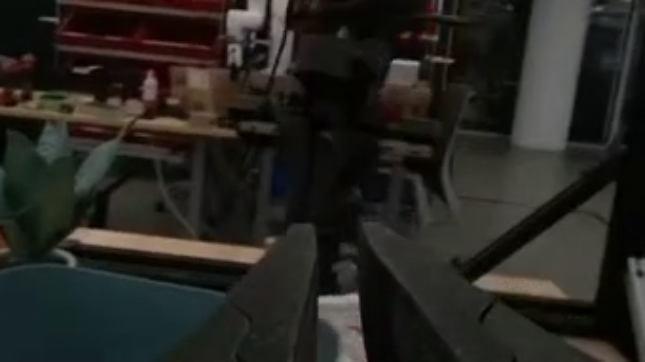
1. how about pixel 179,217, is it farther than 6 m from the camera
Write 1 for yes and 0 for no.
0
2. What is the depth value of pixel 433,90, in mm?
Roughly 3107 mm.
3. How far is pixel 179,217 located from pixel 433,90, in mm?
My estimate is 1507 mm.
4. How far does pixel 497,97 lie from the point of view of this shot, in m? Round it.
The camera is 5.00 m from pixel 497,97.
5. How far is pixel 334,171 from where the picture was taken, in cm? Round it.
About 51 cm.
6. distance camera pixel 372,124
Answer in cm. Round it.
Roughly 51 cm.
